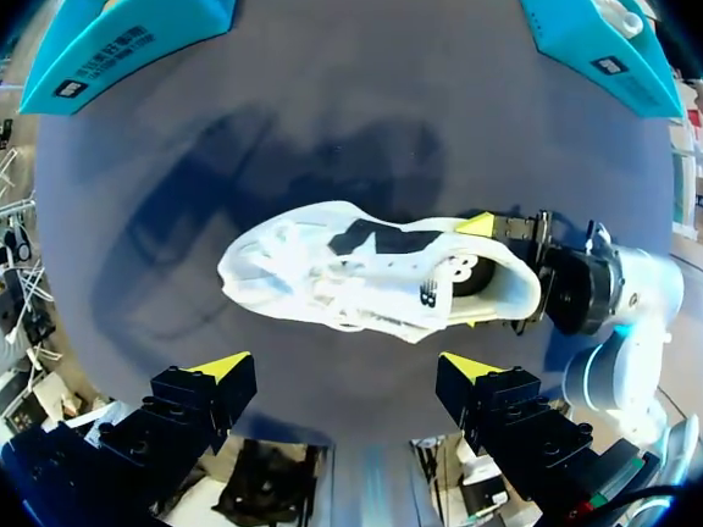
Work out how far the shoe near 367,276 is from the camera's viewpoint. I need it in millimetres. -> 183 millimetres
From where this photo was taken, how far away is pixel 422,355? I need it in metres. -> 0.317 metres
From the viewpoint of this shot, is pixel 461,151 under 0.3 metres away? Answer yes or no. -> yes
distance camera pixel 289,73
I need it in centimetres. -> 21.3 centimetres
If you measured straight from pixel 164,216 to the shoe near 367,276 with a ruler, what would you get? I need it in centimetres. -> 26.2 centimetres
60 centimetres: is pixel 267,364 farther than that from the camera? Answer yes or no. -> no
